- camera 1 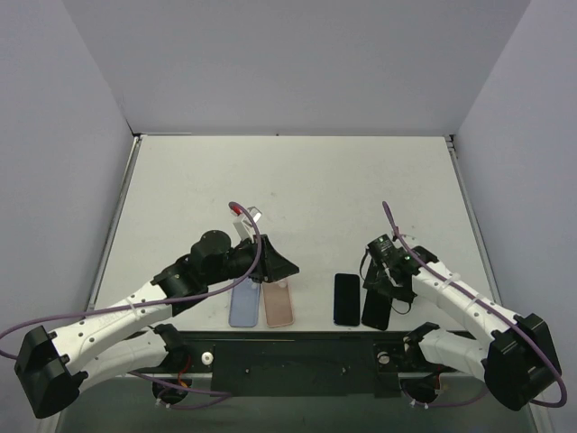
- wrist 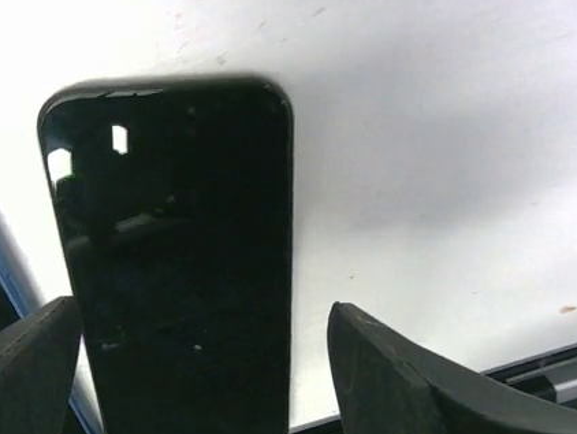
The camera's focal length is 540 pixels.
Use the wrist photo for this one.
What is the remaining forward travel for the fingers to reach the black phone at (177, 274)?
2.2 cm
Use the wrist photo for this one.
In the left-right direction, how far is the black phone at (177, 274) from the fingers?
0.9 cm left
